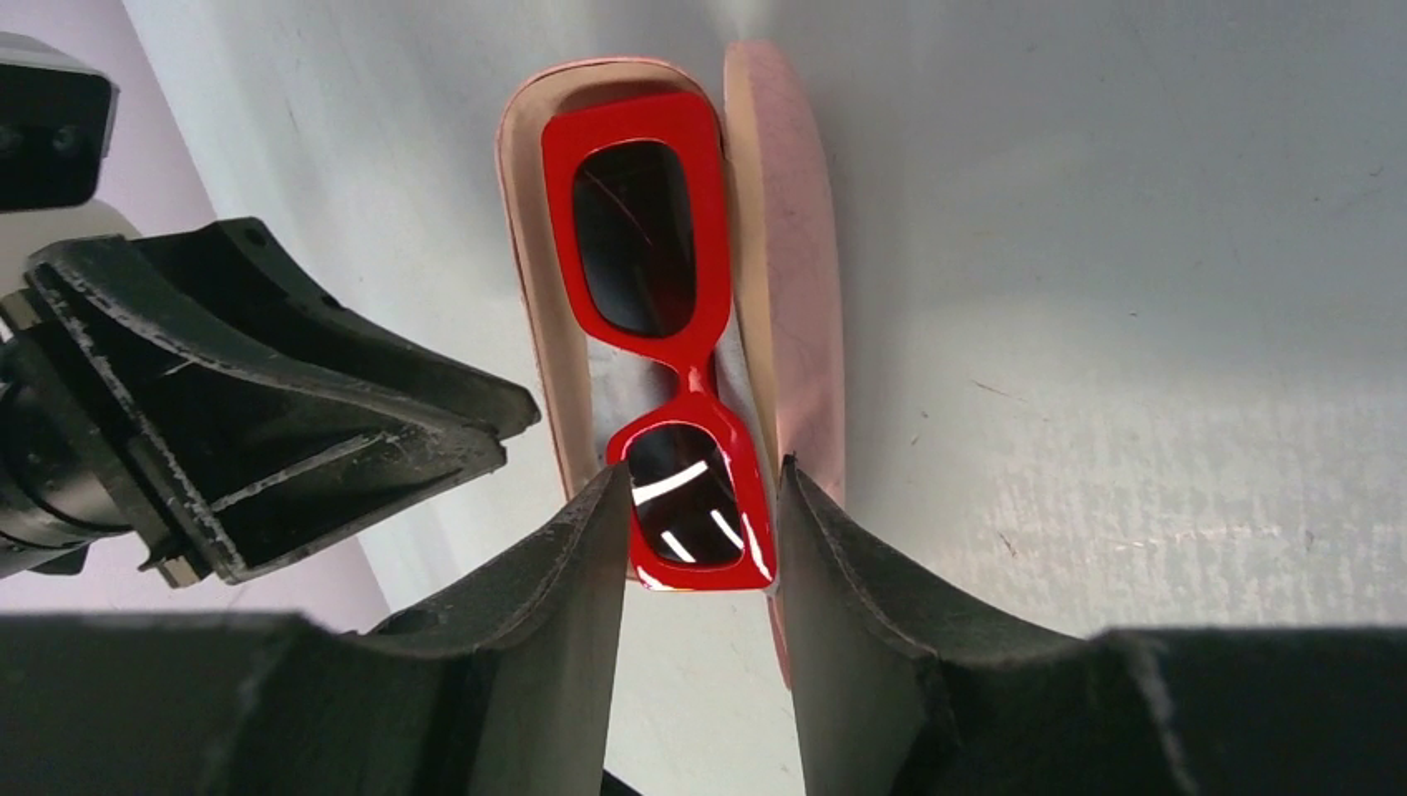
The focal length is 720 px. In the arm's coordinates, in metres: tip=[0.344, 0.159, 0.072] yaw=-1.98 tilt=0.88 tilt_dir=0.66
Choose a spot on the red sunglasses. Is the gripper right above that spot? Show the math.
Red sunglasses: pixel (647, 251)
Spot straight below the gripper: (874, 383)
Offset right in the picture ≈ -0.038 m
Offset up in the picture ≈ 0.036 m
Picture right, in the arm's axes = (cos(yaw), sin(yaw)) = (cos(-1.98), sin(-1.98)) = (-0.398, -0.917)
Picture up, in the arm's axes = (-sin(yaw), cos(yaw)) = (0.917, -0.398)
Move = offset right · picture right + offset up · picture up = -0.038 · (-0.398, -0.917) + 0.036 · (0.917, -0.398) = (0.048, 0.021) m
New position = tip + move = (0.344, 0.159) + (0.048, 0.021) = (0.392, 0.180) m
Length of the move = √(0.048² + 0.021²) = 0.052 m
Lined up (within 0.02 m)? 0.052 ≥ 0.02, so no
